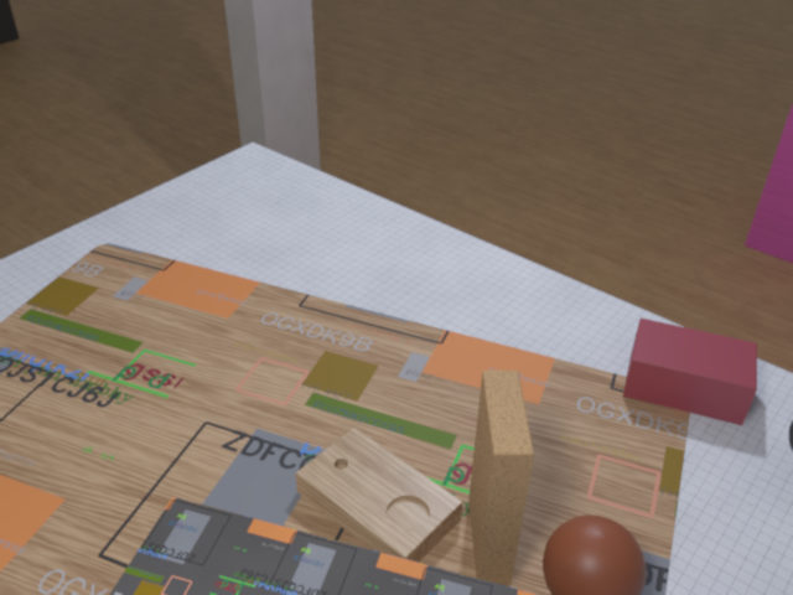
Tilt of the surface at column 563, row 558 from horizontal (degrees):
52
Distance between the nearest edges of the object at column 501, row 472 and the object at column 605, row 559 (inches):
0.6
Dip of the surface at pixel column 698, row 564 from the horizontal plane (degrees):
0
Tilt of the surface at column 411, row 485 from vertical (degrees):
90
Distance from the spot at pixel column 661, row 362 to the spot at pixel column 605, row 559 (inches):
8.1
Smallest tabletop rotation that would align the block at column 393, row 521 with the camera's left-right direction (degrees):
42
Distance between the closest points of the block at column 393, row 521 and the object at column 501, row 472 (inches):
0.3
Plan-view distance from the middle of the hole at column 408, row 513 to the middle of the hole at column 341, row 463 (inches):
2.4
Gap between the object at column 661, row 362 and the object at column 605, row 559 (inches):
6.2
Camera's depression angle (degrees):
38
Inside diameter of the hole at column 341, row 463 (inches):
0.4
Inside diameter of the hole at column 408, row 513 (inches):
1.1
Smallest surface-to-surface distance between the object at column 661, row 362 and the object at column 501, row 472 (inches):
5.9
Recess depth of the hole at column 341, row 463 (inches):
0.3
